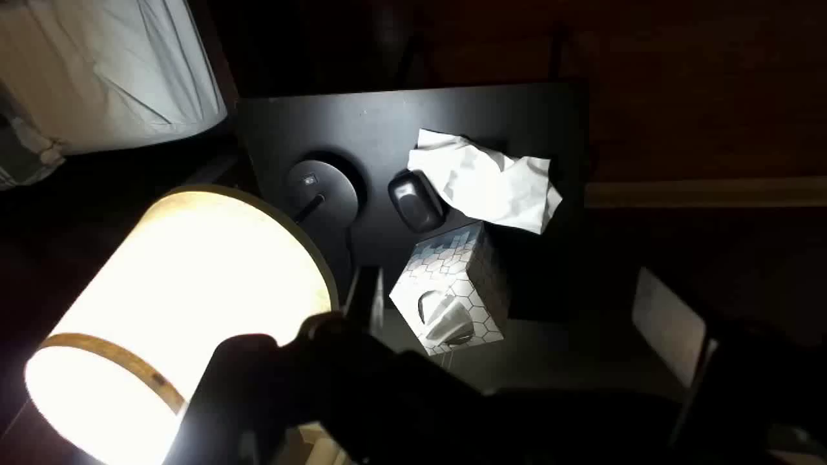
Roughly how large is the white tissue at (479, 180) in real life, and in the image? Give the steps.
Actual span ≈ 20.7 cm
Edge pixels: (408, 161), (560, 202)
Apparent span = √((560 − 408)² + (202 − 161)²) = 157 px
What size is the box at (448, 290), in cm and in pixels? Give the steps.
Actual span ≈ 16.5 cm
Edge pixels: (430, 238), (468, 346)
Apparent span = √((468 − 430)² + (346 − 238)²) = 114 px
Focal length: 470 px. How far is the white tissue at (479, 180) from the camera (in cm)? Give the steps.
Distance = focal length × actual span / apparent span = 470 × 20.7 / 157 = 62.0 cm
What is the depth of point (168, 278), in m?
0.377
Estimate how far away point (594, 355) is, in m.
0.800
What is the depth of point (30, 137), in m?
0.903
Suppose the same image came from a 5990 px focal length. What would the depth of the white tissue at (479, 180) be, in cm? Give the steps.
Distance = focal length × actual span / apparent span = 5990 × 20.7 / 157 = 789.8 cm
